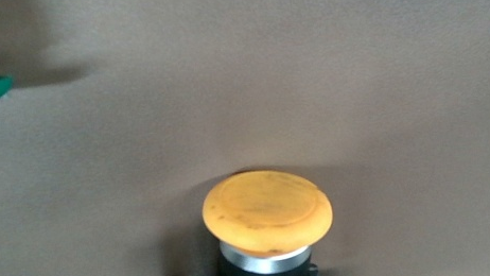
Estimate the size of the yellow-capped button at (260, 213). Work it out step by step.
True span ≈ 3.7 cm
Opposite edges: (203, 213), (331, 213)
Span in the image = 331 − 203 = 128 px
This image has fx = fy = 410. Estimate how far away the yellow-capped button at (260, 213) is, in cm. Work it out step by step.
Distance = focal length × true span / span in the image = 410 × 3.7 / 128 = 11.9 cm
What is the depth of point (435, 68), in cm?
13.5
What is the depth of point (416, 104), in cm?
13.9
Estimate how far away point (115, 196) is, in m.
0.132
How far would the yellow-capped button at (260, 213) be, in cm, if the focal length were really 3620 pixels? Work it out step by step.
Distance = focal length × true span / span in the image = 3620 × 3.7 / 128 = 104.6 cm
